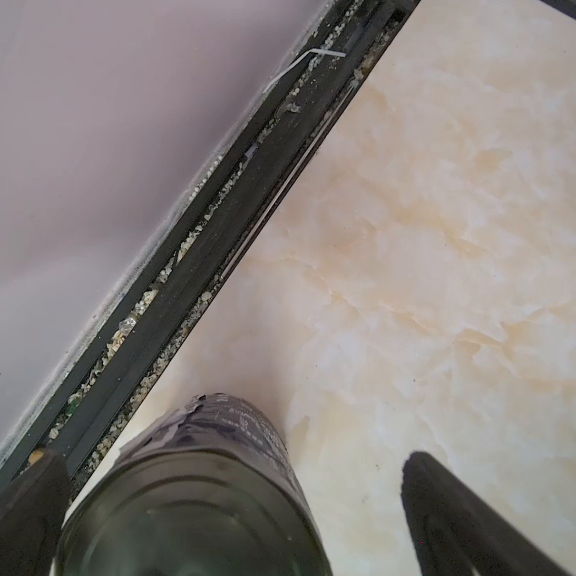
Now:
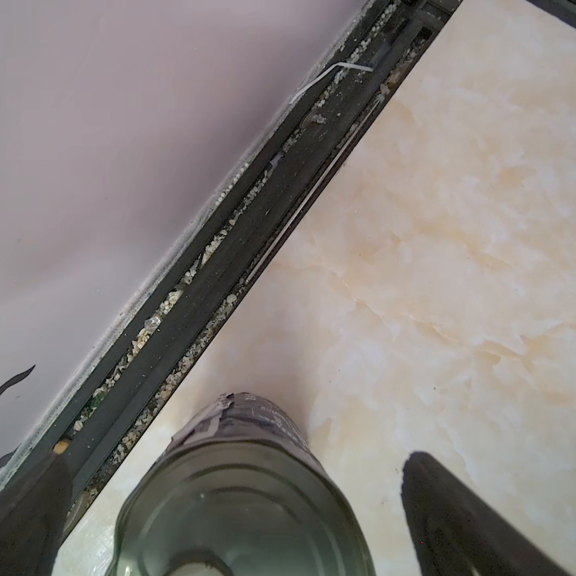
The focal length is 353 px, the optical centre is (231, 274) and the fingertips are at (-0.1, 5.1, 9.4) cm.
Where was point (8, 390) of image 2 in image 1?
out of view
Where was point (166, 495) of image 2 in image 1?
[112, 512]
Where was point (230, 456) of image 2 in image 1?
[181, 468]
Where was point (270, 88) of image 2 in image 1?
[244, 78]
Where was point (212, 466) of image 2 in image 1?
[162, 478]
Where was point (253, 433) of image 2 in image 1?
[207, 441]
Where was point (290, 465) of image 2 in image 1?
[245, 475]
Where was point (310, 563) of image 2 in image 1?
out of view
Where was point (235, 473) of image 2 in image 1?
[187, 485]
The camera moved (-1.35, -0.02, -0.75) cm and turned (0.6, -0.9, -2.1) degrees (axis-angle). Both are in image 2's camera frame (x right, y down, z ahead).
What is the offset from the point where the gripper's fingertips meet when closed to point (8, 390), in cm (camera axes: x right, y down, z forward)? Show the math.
Same point in image 1: out of view, so can't triangulate
Estimated depth ≈ 19.9 cm
Right of the camera ≈ -12.7 cm
Down from the camera ≈ 6.1 cm
From the fingertips = (right, down, depth) - fingertips = (-12.7, 6.1, 19.9) - (-0.1, 5.1, 9.4) = (-12.6, 1.0, 10.5) cm
Is that point where the fingertips would close? no
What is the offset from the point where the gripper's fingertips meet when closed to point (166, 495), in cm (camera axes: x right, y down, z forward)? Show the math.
Same point in image 1: (112, 512)
Lens distortion: small
Without the rotation = (112, 512) rotated by (-0.6, 0.9, 2.1) degrees = (109, 512)
Parallax in x = 109 - 166 = -57 px
Pixels from centre = 109 - 231 = -122 px
Depth = (focal length · move right - pixels from centre · move ahead) / parallax = (353 · (-1.35) - (-122) · (-0.75)) / (-57) = (-476.55 - 91.5) / (-57) = -568.05 / (-57) = 10.0 cm
Right of the camera ≈ -1.8 cm
Down from the camera ≈ 5.8 cm
From the fingertips = (right, down, depth) - fingertips = (-1.8, 5.8, 10.0) - (-0.1, 5.1, 9.4) = (-1.7, 0.7, 0.6) cm
Is that point where the fingertips would close? yes
